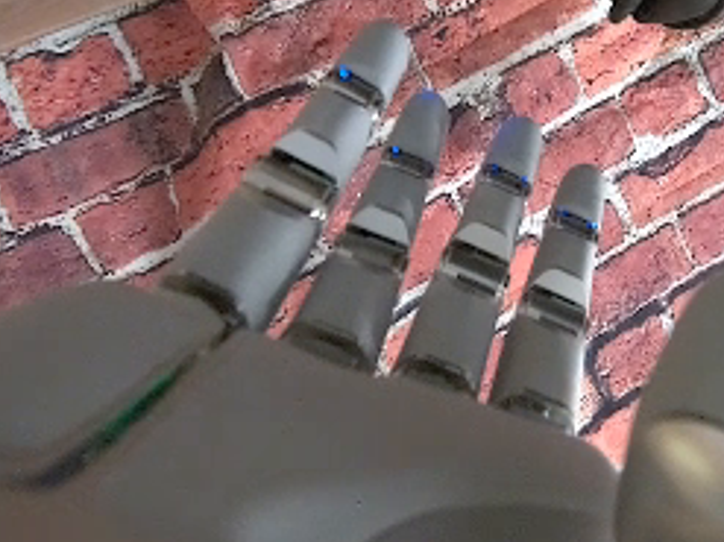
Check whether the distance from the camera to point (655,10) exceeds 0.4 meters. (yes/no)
no
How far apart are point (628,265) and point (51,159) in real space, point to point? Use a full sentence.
The estimated distance from point (51,159) to point (628,265) is 0.560 meters.
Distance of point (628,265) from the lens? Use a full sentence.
From the lens, point (628,265) is about 0.638 meters away.
